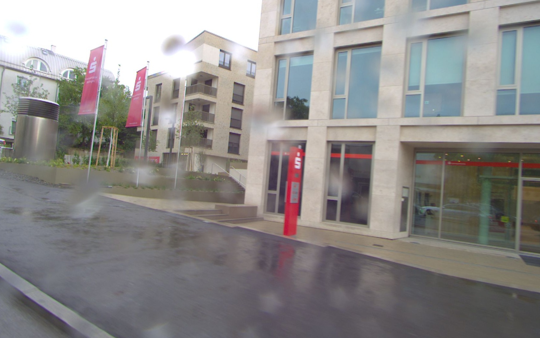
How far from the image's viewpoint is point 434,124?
37.3 ft

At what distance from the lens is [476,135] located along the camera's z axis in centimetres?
1087

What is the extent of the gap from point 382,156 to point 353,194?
181cm

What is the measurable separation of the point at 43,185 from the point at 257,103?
9225 mm

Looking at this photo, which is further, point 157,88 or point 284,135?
point 157,88

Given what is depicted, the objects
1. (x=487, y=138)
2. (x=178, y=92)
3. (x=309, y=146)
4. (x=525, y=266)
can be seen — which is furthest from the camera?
(x=178, y=92)

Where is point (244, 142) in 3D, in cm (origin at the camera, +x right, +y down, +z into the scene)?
(-313, -308, 3848)

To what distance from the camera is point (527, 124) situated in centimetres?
1021

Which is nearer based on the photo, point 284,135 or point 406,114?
point 406,114

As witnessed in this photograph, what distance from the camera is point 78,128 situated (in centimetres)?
4132

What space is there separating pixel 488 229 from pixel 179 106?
32.8 meters

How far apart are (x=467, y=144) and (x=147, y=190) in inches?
524

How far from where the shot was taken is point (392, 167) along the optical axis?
466 inches

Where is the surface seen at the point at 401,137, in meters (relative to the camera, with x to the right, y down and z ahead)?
(4.78, -1.11, 11.87)

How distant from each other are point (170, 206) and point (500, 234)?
11.6 m

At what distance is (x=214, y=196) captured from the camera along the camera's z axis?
19.8 m

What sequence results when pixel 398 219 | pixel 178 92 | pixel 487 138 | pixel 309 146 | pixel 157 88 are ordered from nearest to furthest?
1. pixel 487 138
2. pixel 398 219
3. pixel 309 146
4. pixel 178 92
5. pixel 157 88

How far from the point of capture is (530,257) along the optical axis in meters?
10.6

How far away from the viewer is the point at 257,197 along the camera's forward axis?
46.8 ft

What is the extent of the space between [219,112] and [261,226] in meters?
26.1

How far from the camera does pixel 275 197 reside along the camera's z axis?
14273 mm

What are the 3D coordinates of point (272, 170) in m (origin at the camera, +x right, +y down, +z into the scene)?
(0.11, 0.06, 14.44)
